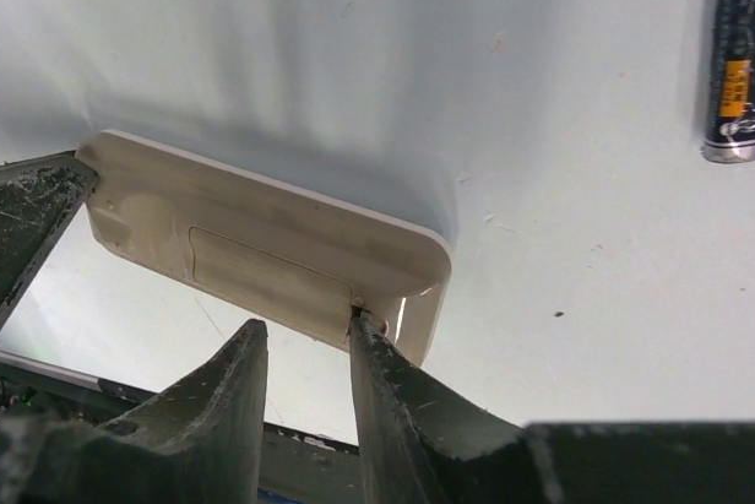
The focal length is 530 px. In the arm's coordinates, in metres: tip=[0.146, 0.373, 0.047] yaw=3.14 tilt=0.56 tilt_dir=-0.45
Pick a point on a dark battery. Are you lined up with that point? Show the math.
Dark battery: at (737, 133)
Going straight down, the gripper lands at: (318, 319)
Error right in the picture ≈ 0.078 m
Error up in the picture ≈ 0.064 m
Picture right, in the arm's axes = (cos(yaw), sin(yaw)) = (cos(3.14), sin(3.14)) = (-1.000, 0.002)
Picture up, in the arm's axes = (-sin(yaw), cos(yaw)) = (-0.002, -1.000)
Move = error right × picture right + error up × picture up = 0.078 × (-1.000, 0.002) + 0.064 × (-0.002, -1.000) = (-0.078, -0.064) m
Goal = tip + move = (0.146, 0.373) + (-0.078, -0.064) = (0.068, 0.309) m
Length of the move = √((-0.078)² + (-0.064)²) = 0.101 m
Lined up (within 0.02 m)? 0.101 ≥ 0.02, so no
